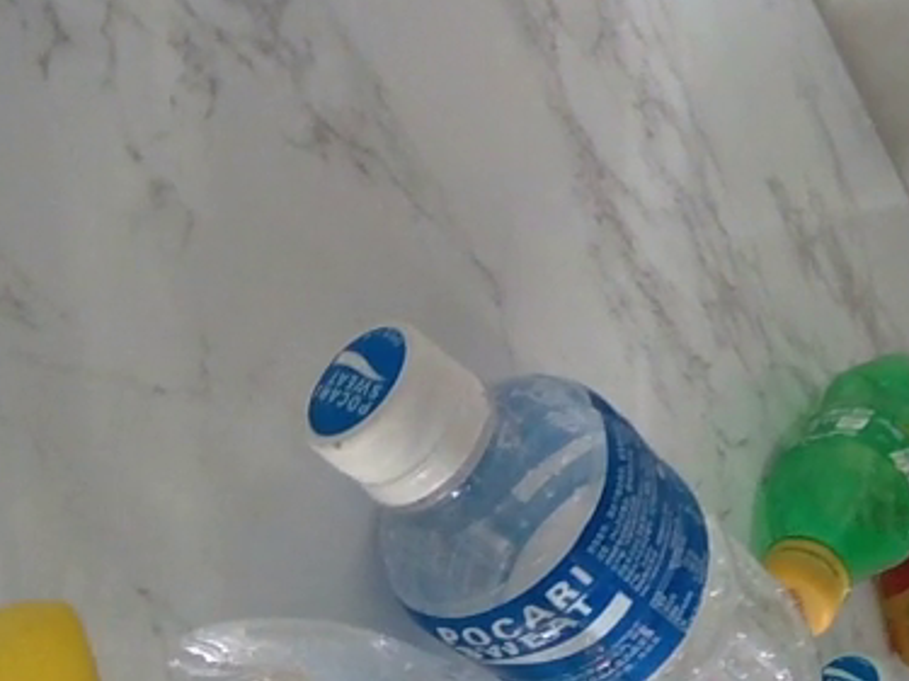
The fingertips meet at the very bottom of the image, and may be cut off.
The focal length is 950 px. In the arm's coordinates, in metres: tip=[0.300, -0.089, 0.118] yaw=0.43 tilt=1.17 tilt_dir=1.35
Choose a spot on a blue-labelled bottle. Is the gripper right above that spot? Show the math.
Blue-labelled bottle: at (544, 541)
Spot straight below the gripper: (31, 651)
Error right in the picture ≈ 0.070 m
Error up in the picture ≈ 0.022 m
Picture right, in the arm's axes = (cos(yaw), sin(yaw)) = (cos(0.43), sin(0.43)) = (0.909, 0.417)
Picture up, in the arm's axes = (-sin(yaw), cos(yaw)) = (-0.417, 0.909)
Move = error right × picture right + error up × picture up = 0.070 × (0.909, 0.417) + 0.022 × (-0.417, 0.909) = (0.054, 0.049) m
Target = tip + move = (0.300, -0.089) + (0.054, 0.049) = (0.354, -0.040) m
Distance to move = √(0.054² + 0.049²) = 0.073 m
Lined up (within 0.02 m)? 0.073 ≥ 0.02, so no
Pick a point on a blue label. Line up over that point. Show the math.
Blue label: at (359, 376)
Spot straight below the gripper: (31, 651)
Error right in the picture ≈ 0.035 m
Error up in the picture ≈ 0.050 m
Picture right, in the arm's axes = (cos(yaw), sin(yaw)) = (cos(0.43), sin(0.43)) = (0.909, 0.417)
Picture up, in the arm's axes = (-sin(yaw), cos(yaw)) = (-0.417, 0.909)
Move = error right × picture right + error up × picture up = 0.035 × (0.909, 0.417) + 0.050 × (-0.417, 0.909) = (0.011, 0.060) m
Target = tip + move = (0.300, -0.089) + (0.011, 0.060) = (0.311, -0.029) m
Distance to move = √(0.011² + 0.060²) = 0.061 m
Lined up before moving (within 0.02 m)? 0.061 ≥ 0.02, so no
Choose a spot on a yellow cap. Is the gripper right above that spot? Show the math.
Yellow cap: at (801, 565)
Spot straight below the gripper: (31, 651)
Error right in the picture ≈ 0.241 m
Error up in the picture ≈ 0.032 m
Picture right, in the arm's axes = (cos(yaw), sin(yaw)) = (cos(0.43), sin(0.43)) = (0.909, 0.417)
Picture up, in the arm's axes = (-sin(yaw), cos(yaw)) = (-0.417, 0.909)
Move = error right × picture right + error up × picture up = 0.241 × (0.909, 0.417) + 0.032 × (-0.417, 0.909) = (0.206, 0.130) m
Target = tip + move = (0.300, -0.089) + (0.206, 0.130) = (0.506, 0.041) m
Distance to move = √(0.206² + 0.130²) = 0.244 m
Lined up (within 0.02 m)? 0.244 ≥ 0.02, so no
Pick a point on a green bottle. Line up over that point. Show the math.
Green bottle: at (844, 498)
Spot straight below the gripper: (31, 651)
Error right in the picture ≈ 0.267 m
Error up in the picture ≈ 0.059 m
Picture right, in the arm's axes = (cos(yaw), sin(yaw)) = (cos(0.43), sin(0.43)) = (0.909, 0.417)
Picture up, in the arm's axes = (-sin(yaw), cos(yaw)) = (-0.417, 0.909)
Move = error right × picture right + error up × picture up = 0.267 × (0.909, 0.417) + 0.059 × (-0.417, 0.909) = (0.218, 0.165) m
Target = tip + move = (0.300, -0.089) + (0.218, 0.165) = (0.518, 0.076) m
Distance to move = √(0.218² + 0.165²) = 0.273 m
Lined up before moving (within 0.02 m)? 0.273 ≥ 0.02, so no
